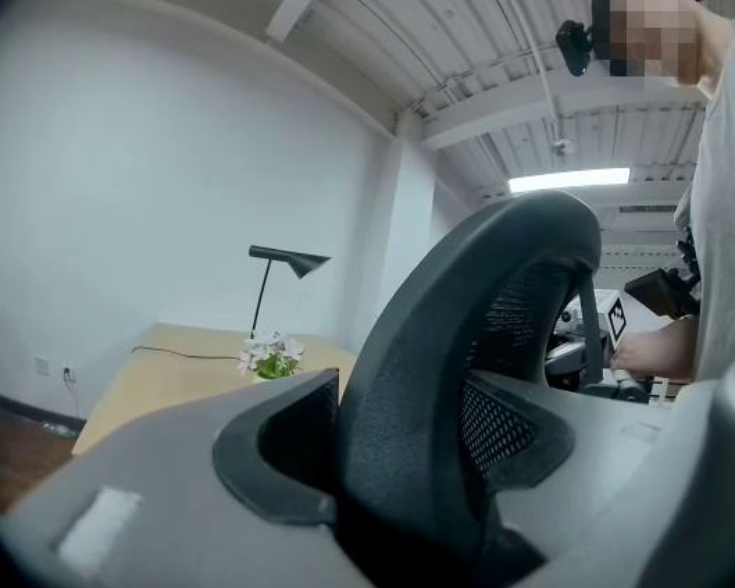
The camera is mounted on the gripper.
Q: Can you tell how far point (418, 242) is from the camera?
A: 179 centimeters
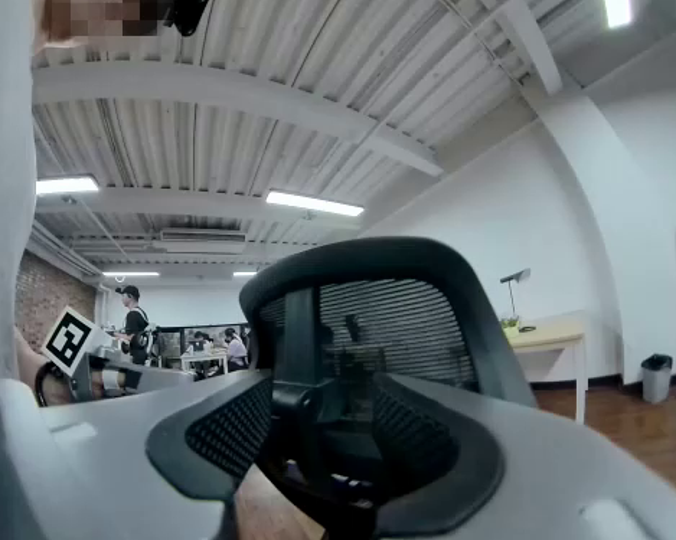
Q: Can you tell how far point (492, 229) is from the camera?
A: 213 centimeters
